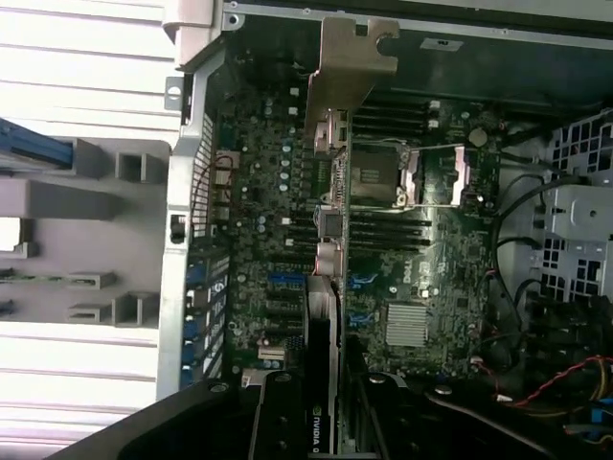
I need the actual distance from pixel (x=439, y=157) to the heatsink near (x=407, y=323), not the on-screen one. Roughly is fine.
183 mm

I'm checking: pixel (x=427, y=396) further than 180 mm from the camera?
no

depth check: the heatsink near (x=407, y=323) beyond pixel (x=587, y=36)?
yes

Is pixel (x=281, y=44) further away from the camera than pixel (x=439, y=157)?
no

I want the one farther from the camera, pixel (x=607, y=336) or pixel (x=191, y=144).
pixel (x=607, y=336)

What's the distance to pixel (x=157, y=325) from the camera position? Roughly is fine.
418 mm

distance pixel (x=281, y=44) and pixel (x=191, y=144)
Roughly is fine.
119 mm

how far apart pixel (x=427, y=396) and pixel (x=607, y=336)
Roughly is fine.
337 mm

